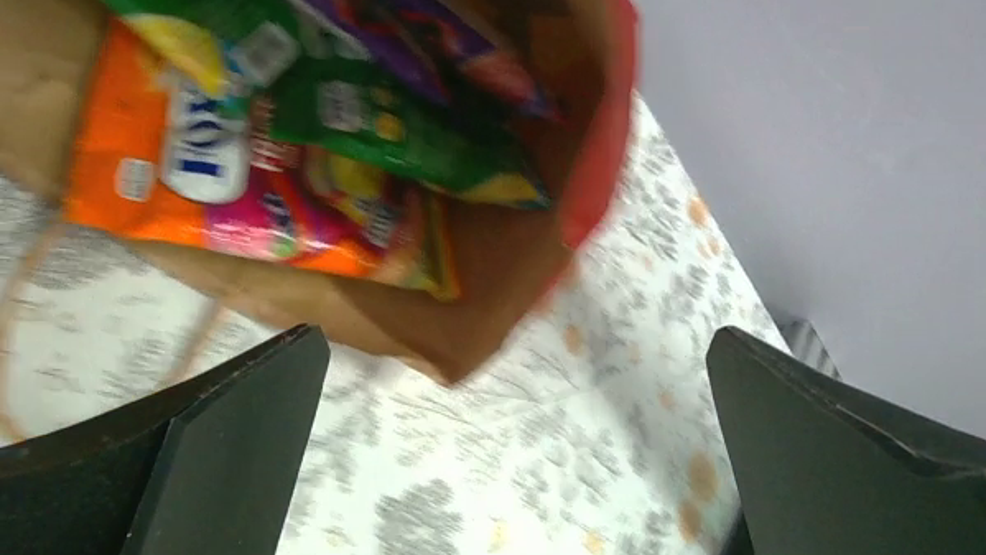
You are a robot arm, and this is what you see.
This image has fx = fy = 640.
Question: If the gripper closed right now aiming at the packet at x=170, y=168, on which side of the gripper, from the camera's view, would the packet at x=170, y=168 be left behind, left or right?
(A) left (B) right
Answer: A

Question: With col = 1 - int(2 * x / width), which index would the tan twine handle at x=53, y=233 get, column 1 or column 0?
(A) column 0 (B) column 1
Answer: B

